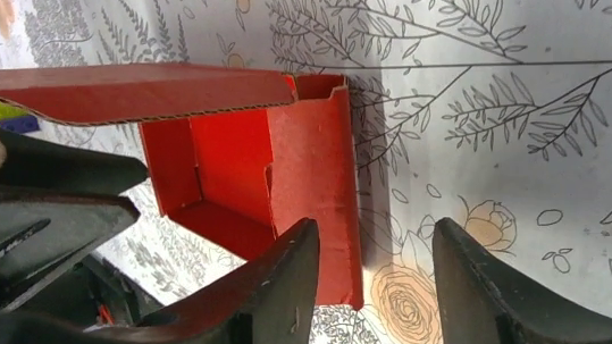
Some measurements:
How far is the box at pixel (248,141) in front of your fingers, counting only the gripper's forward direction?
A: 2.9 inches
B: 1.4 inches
A
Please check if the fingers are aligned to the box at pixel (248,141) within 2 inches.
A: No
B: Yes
A
